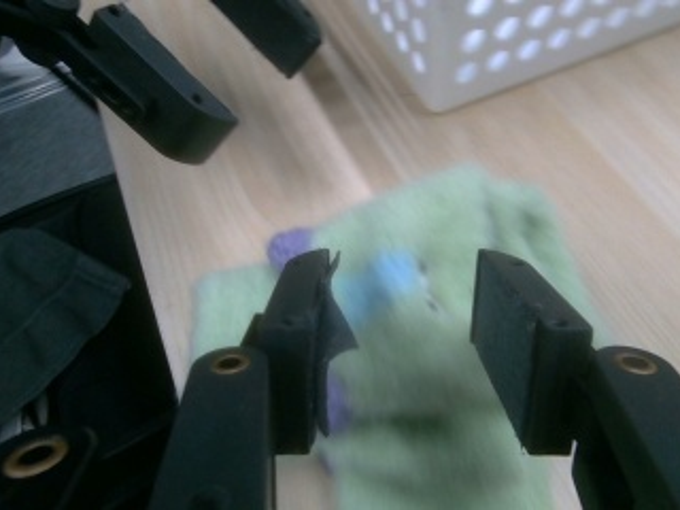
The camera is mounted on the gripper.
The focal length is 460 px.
Q1. Does pixel 632,266 fall at a range of less than 28 centimeters from the camera?
A1. yes

Q2. Does pixel 615,268 fall at a range of less than 7.7 centimeters from the camera?
A2. no

Q3. Does pixel 415,149 fall at a range of less than 30 centimeters from the camera?
A3. yes

Q4. Does pixel 653,39 fall at a range of less than 36 centimeters from the camera?
A4. yes

Q5. Does pixel 455,126 fall at a range of less than 40 centimeters from the camera?
A5. yes

Q6. Does pixel 619,168 fall at a range of less than 30 centimeters from the camera?
A6. yes

